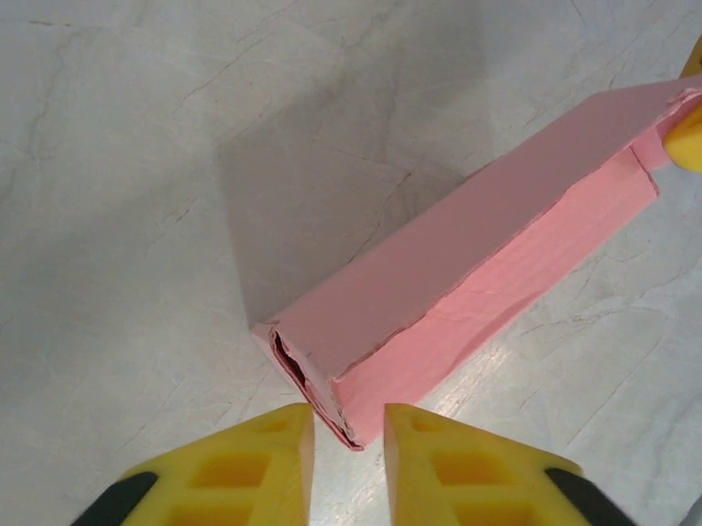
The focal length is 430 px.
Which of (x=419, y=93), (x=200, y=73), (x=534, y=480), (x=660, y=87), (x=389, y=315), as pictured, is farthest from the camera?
(x=419, y=93)

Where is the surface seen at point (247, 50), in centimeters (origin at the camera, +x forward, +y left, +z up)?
(23.4, 5.3, 11.7)

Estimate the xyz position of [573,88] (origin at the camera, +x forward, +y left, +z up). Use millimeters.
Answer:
(290, -155, 120)

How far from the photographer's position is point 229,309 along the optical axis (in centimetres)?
21.5

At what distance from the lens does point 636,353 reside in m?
0.28

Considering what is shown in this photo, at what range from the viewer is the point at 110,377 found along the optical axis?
0.649 ft

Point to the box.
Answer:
(483, 263)

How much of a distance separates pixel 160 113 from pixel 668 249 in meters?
0.33

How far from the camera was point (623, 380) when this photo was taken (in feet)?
0.89

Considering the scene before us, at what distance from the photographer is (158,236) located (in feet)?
0.69

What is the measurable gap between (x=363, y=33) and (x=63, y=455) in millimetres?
268

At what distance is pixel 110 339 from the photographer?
7.87 inches

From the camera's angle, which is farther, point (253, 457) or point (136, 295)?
point (136, 295)

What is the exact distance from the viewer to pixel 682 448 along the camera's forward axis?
0.28 metres

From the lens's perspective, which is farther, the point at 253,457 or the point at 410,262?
the point at 410,262

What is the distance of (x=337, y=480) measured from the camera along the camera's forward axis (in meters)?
0.22

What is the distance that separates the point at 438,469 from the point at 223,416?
0.16 m

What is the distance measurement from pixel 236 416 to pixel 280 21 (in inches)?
8.46
